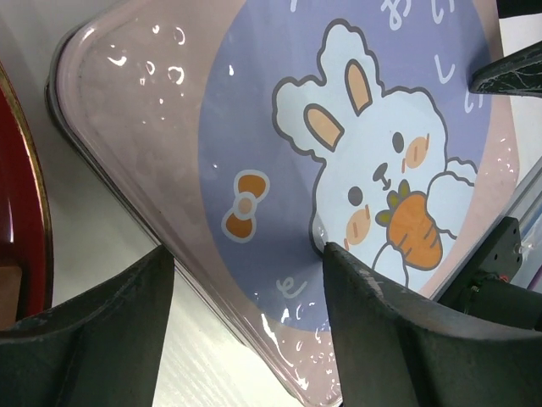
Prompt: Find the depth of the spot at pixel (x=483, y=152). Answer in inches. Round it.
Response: 8

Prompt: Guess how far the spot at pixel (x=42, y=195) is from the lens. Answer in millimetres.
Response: 114

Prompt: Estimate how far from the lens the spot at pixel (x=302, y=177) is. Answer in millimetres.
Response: 138

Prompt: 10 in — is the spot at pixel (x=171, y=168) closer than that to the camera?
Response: yes

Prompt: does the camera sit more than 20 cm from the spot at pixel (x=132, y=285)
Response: no

